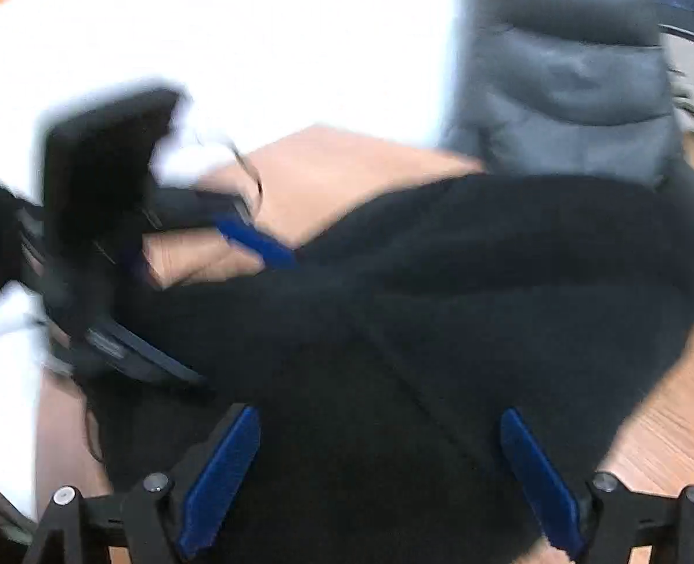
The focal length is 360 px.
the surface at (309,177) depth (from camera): 0.502 metres
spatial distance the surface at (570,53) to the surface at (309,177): 0.775 metres
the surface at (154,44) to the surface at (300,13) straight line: 0.330 metres
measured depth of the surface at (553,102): 0.731 metres
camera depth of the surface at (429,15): 0.778 metres
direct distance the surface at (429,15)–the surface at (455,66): 0.200 metres
